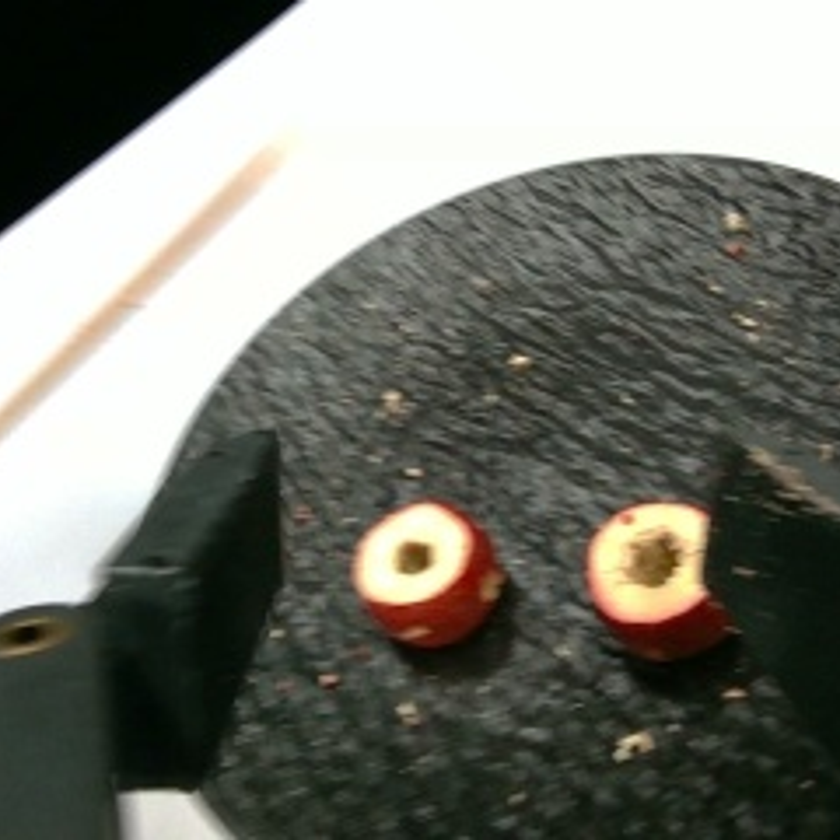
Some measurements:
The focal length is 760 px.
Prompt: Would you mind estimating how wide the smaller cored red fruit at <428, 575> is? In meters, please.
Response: about 0.028 meters

